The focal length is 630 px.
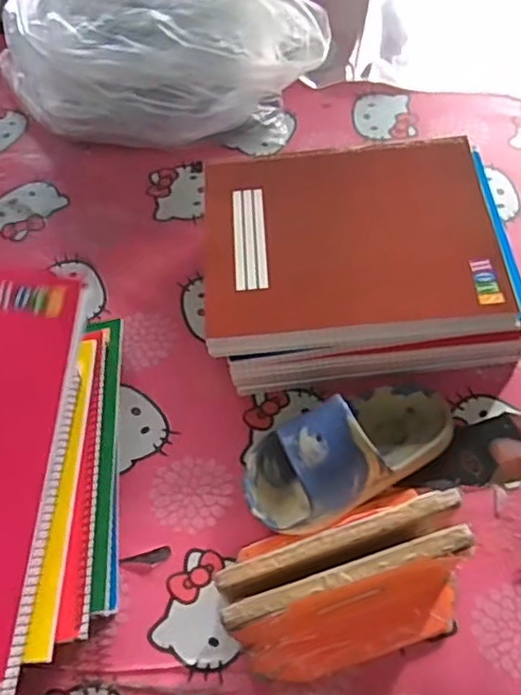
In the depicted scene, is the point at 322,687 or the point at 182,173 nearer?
the point at 322,687

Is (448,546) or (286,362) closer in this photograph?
(448,546)

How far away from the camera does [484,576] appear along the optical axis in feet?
1.519

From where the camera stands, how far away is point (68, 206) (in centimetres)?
70.1

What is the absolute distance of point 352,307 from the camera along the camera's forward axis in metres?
0.510

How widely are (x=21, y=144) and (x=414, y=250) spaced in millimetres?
489

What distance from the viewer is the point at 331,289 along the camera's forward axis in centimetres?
52.1

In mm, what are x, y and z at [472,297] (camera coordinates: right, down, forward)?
(172, -41, 504)

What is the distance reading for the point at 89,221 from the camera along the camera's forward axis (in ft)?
2.243

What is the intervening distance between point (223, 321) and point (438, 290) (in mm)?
177

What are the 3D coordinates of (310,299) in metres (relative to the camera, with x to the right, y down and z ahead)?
(0.042, -0.040, 0.518)

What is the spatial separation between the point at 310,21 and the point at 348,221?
24.6 cm

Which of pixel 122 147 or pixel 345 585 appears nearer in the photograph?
pixel 345 585

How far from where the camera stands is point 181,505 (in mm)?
513

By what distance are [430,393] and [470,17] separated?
648mm

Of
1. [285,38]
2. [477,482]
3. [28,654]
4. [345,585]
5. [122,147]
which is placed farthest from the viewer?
[122,147]

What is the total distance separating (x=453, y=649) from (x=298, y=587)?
157 mm

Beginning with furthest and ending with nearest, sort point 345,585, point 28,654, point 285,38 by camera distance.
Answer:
point 285,38
point 28,654
point 345,585

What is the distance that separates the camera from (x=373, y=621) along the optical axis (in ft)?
1.472

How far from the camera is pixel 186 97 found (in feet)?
2.178

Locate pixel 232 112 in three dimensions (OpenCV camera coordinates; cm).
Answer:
(-3.0, -25.3, 68.4)

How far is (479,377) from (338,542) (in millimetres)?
239

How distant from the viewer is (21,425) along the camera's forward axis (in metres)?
0.406
